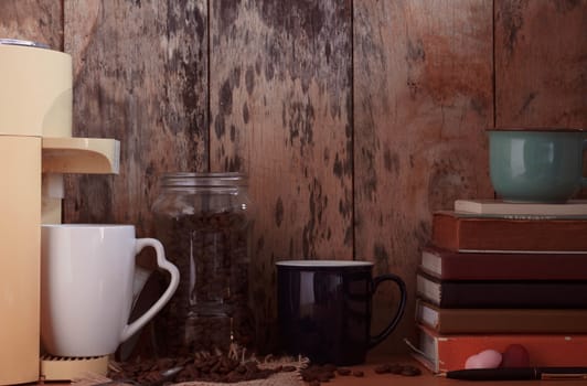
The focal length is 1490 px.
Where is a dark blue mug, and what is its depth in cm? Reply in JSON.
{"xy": [331, 309], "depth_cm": 132.4}
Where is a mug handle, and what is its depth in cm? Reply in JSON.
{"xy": [166, 293], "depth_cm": 131.4}
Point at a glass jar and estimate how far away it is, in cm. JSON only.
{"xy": [205, 261], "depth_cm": 134.4}
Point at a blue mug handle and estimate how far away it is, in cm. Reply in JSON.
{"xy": [399, 307], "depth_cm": 137.3}
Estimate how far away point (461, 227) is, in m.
1.309
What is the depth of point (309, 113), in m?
1.447
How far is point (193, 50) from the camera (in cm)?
143.3
